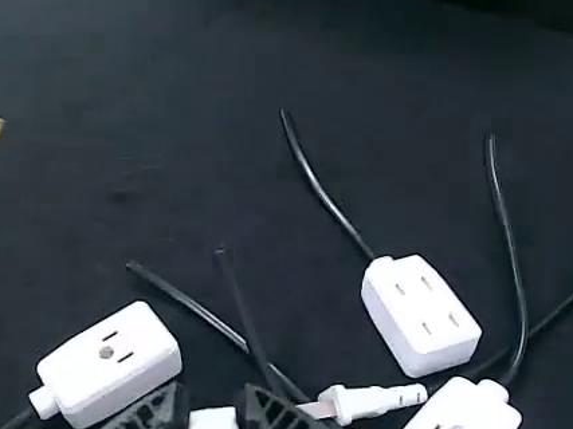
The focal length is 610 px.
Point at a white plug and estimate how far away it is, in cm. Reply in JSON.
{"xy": [122, 357], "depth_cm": 22.5}
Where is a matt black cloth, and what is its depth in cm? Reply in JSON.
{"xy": [142, 150], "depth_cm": 32.1}
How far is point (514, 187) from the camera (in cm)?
30.8
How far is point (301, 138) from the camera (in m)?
0.329
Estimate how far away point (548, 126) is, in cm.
33.6
